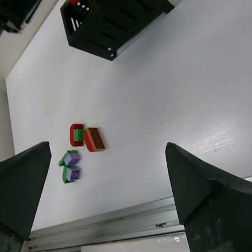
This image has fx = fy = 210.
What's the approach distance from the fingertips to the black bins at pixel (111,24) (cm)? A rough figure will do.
33 centimetres
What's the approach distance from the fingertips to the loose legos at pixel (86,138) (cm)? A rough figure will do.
23 centimetres
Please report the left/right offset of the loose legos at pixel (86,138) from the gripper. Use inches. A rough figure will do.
left: 3 inches
